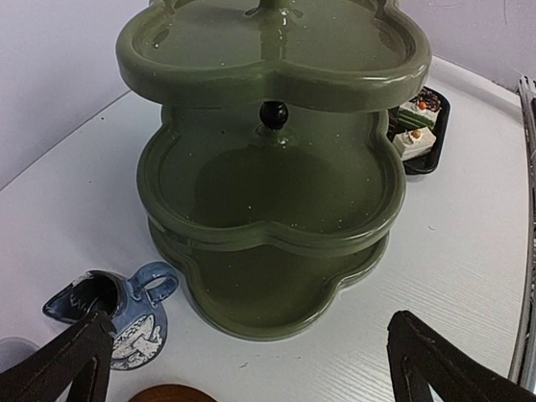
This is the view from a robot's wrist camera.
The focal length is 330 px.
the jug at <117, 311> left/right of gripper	Left.
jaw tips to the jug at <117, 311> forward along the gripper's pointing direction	9.4 centimetres.
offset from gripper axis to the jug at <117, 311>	Left: 10.6 centimetres, down: 11.3 centimetres.
